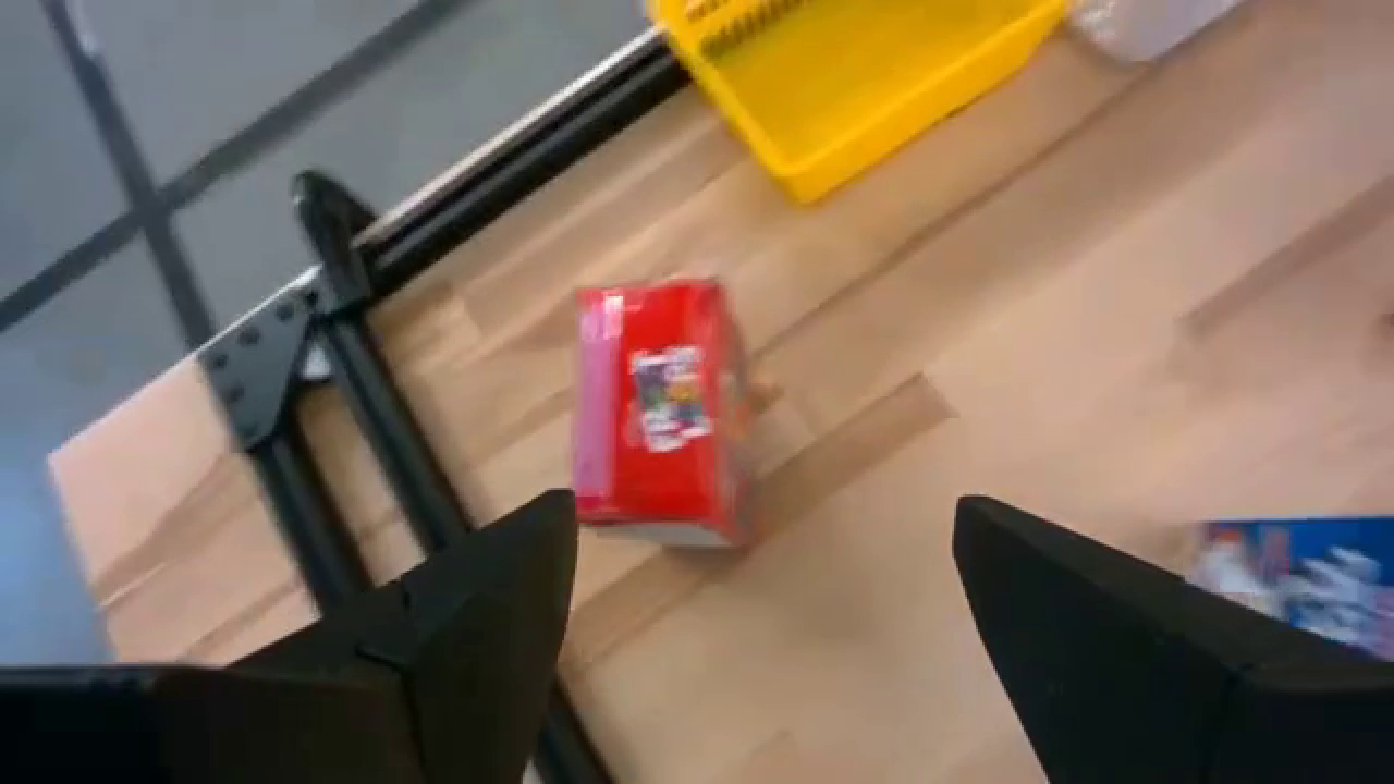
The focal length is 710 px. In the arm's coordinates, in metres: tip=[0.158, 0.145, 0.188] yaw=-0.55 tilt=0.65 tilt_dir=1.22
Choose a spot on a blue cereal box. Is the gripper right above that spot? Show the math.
Blue cereal box: at (1303, 569)
Where the gripper would land: (801, 573)
Gap right in the picture ≈ 0.144 m
Gap up in the picture ≈ -0.005 m
Picture right, in the arm's axes = (cos(yaw), sin(yaw)) = (cos(-0.55), sin(-0.55)) = (0.853, -0.523)
Picture up, in the arm's axes = (-sin(yaw), cos(yaw)) = (0.523, 0.853)
Move = gap right × picture right + gap up × picture up = 0.144 × (0.853, -0.523) + (-0.005) × (0.523, 0.853) = (0.120, -0.080) m
Target = tip + move = (0.158, 0.145) + (0.120, -0.080) = (0.278, 0.065) m
Length of the move = √(0.120² + (-0.080)²) = 0.144 m
Lined up (within 0.02 m)? 0.144 ≥ 0.02, so no
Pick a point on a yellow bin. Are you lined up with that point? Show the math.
Yellow bin: at (830, 75)
Where the gripper would land: (801, 573)
Gap right in the picture ≈ 0.025 m
Gap up in the picture ≈ 0.230 m
Picture right, in the arm's axes = (cos(yaw), sin(yaw)) = (cos(-0.55), sin(-0.55)) = (0.853, -0.523)
Picture up, in the arm's axes = (-sin(yaw), cos(yaw)) = (0.523, 0.853)
Move = gap right × picture right + gap up × picture up = 0.025 × (0.853, -0.523) + 0.230 × (0.523, 0.853) = (0.142, 0.183) m
Target = tip + move = (0.158, 0.145) + (0.142, 0.183) = (0.300, 0.328) m
Length of the move = √(0.142² + 0.183²) = 0.232 m
Lined up (within 0.02 m)? 0.232 ≥ 0.02, so no
